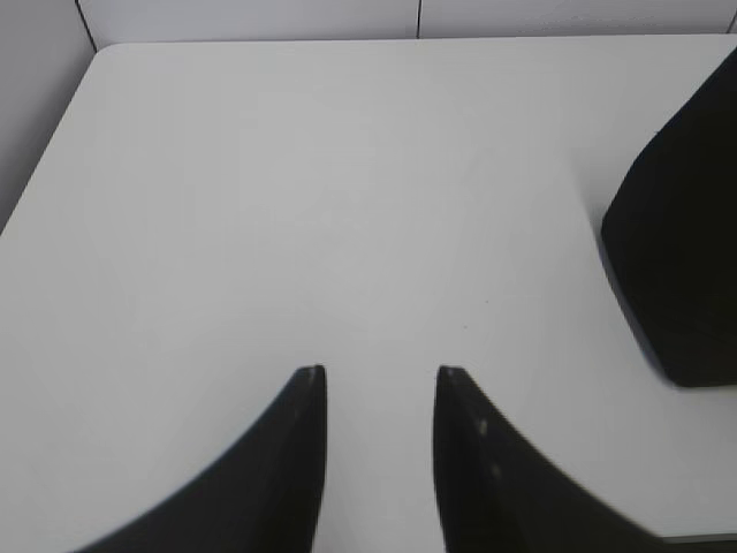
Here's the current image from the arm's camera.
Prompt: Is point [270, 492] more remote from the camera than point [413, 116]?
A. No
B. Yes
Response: A. No

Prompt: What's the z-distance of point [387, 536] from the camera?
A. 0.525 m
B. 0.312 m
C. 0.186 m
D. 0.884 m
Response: B. 0.312 m

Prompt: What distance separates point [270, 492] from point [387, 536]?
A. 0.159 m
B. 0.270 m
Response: B. 0.270 m

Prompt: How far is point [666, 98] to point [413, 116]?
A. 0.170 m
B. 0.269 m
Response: B. 0.269 m

